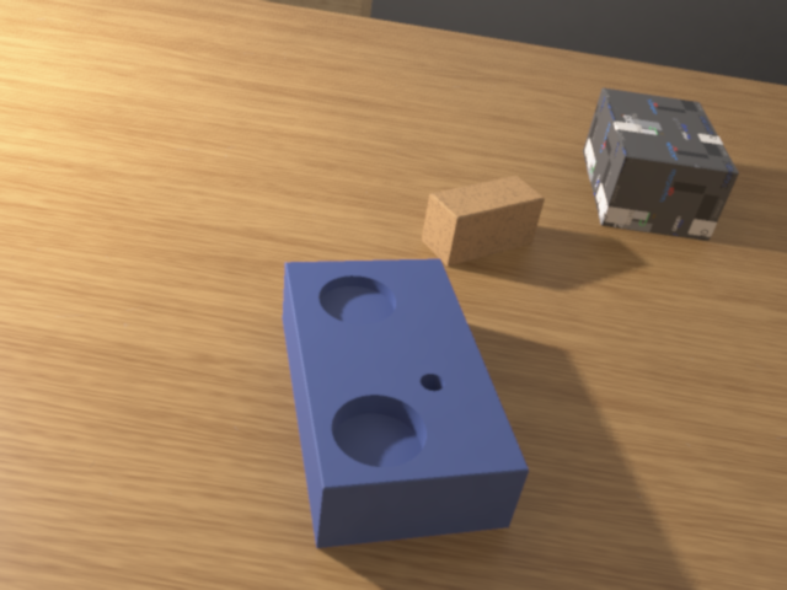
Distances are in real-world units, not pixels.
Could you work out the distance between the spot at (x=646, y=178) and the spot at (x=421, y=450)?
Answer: 9 inches.
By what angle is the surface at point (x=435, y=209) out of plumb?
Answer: 1°.
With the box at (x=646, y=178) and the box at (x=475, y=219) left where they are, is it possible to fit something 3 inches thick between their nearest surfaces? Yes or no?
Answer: No.
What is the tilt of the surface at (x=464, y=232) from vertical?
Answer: 0°.
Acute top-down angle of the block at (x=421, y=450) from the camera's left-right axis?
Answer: 78°.
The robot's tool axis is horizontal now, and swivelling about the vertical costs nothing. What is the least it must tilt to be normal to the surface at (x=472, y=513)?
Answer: 0°.
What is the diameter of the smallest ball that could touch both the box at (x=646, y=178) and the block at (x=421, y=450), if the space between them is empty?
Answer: 6 inches.
